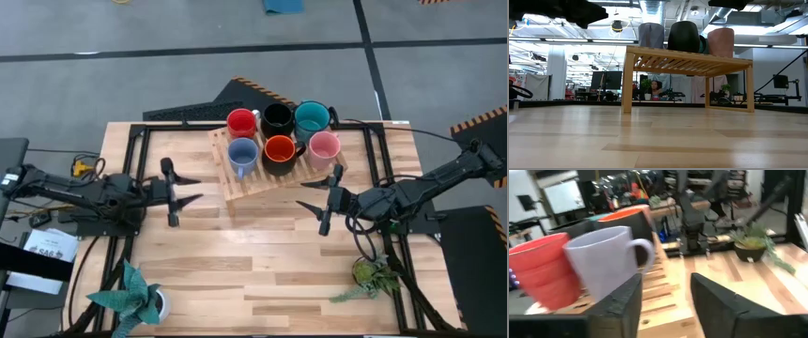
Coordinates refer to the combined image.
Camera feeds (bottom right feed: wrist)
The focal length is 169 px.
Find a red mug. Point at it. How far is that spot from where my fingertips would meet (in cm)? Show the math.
Where the fingertips would meet: at (666, 280), depth ≈ 11.0 cm
Red mug: at (544, 268), depth ≈ 22.6 cm
Ahead = object depth - fingertip depth = 22.6 - 11.0 = 11.6 cm
Right of the fingertips ≈ -15.3 cm
Down from the fingertips ≈ 0.5 cm
Distance = sqrt(ahead^2 + right^2 + down^2) = sqrt(11.6^2 + (-15.3)^2 + 0.5^2) = 19.2 cm
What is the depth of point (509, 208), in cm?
396.9
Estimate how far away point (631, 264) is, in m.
0.24
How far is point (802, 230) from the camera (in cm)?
60.6
